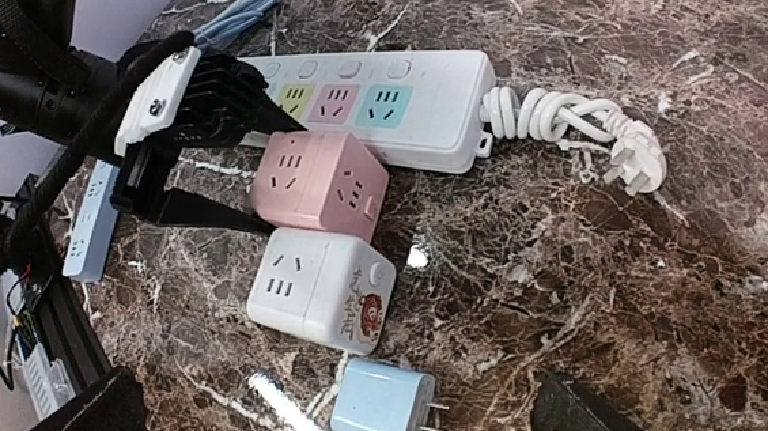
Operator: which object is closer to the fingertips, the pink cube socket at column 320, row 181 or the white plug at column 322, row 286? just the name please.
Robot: The white plug
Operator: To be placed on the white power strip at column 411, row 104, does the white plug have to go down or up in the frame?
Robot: Up
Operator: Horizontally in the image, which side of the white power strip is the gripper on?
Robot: Left
